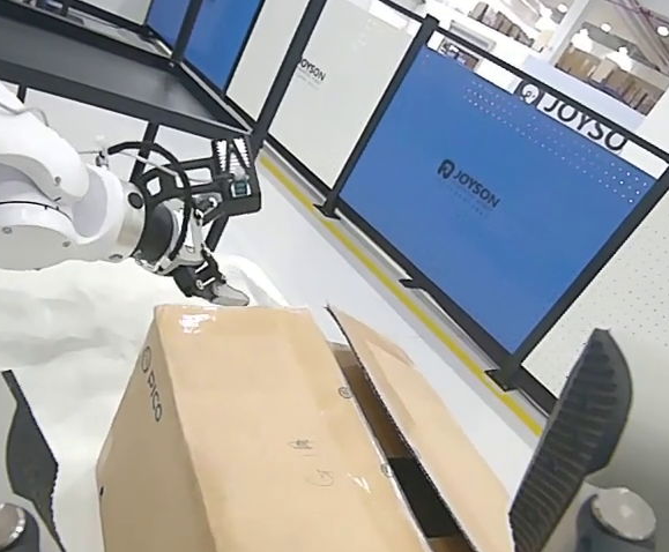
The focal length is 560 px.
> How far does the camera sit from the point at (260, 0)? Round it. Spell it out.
Three hundred eighty-four centimetres
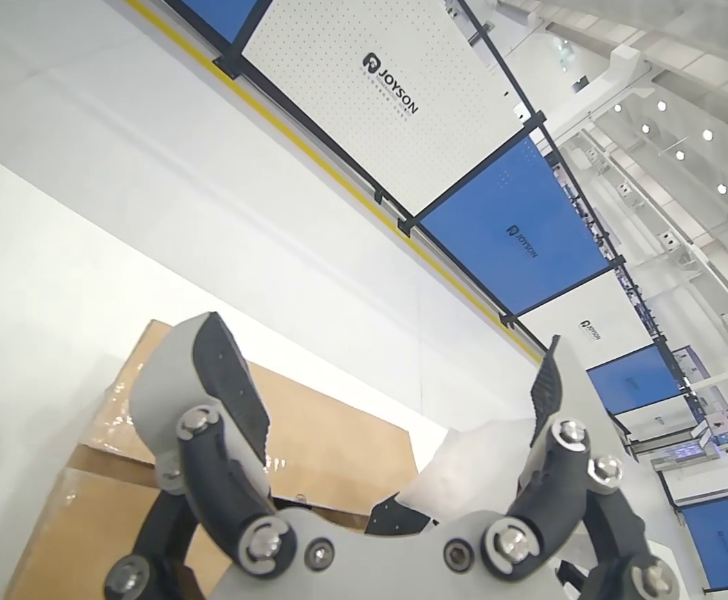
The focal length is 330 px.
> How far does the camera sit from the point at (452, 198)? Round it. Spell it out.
Two hundred thirty-three centimetres
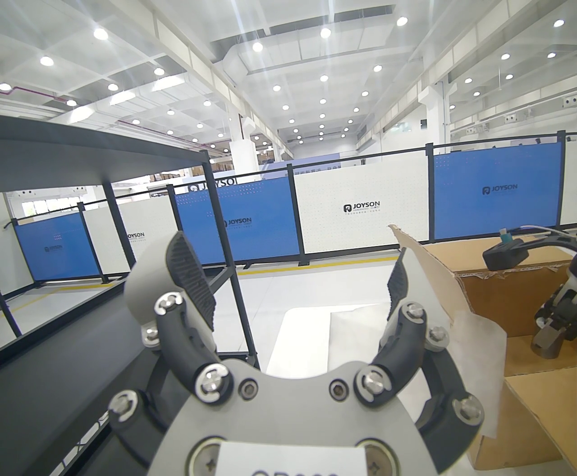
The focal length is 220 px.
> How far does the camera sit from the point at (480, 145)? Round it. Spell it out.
Two hundred twenty-one centimetres
